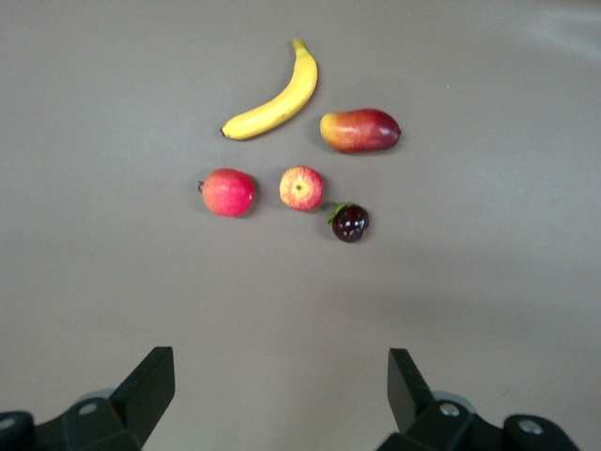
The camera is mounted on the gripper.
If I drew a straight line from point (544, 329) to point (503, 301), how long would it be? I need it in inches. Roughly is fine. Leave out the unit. 3
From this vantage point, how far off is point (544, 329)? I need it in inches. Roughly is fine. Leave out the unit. 24
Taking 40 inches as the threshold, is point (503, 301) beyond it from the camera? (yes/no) no
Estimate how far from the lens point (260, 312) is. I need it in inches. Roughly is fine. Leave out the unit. 25
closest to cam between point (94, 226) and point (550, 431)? point (550, 431)
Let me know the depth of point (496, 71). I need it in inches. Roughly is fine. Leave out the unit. 23
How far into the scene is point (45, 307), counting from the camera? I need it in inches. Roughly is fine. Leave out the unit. 25
